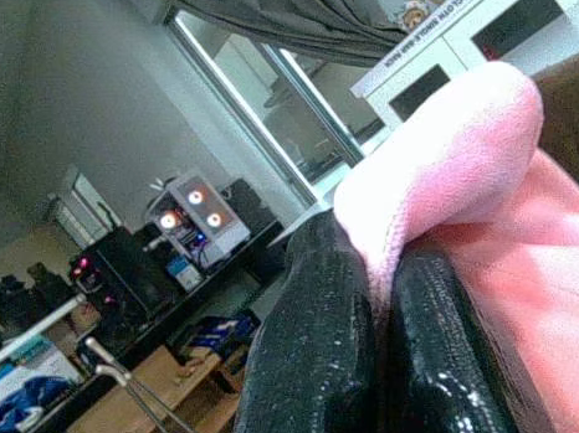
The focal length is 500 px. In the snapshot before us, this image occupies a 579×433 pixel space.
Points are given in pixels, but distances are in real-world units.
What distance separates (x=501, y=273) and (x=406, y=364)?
4.4 centimetres

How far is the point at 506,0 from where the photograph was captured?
1239 mm

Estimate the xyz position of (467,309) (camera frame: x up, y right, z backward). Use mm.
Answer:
(-12, 23, -65)

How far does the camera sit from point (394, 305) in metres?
0.070

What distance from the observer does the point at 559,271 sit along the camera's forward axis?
9.4cm

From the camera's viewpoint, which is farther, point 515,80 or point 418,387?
point 515,80

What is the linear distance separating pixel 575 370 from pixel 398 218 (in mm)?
39

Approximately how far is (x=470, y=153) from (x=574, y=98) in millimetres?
545

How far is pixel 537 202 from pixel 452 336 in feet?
0.212

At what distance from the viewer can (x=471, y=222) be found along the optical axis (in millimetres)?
98

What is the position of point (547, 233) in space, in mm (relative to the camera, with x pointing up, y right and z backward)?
(-4, 57, -107)

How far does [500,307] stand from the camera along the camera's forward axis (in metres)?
0.092

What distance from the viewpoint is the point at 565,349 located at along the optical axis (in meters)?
0.082

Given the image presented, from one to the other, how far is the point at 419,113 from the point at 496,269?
0.035m

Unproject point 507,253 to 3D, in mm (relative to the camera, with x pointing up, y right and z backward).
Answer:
(-8, 44, -99)

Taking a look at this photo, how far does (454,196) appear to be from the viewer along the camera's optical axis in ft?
0.276

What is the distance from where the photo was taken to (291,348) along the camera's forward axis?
0.062 meters

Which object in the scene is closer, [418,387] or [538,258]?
[418,387]

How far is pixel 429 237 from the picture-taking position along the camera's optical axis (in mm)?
82
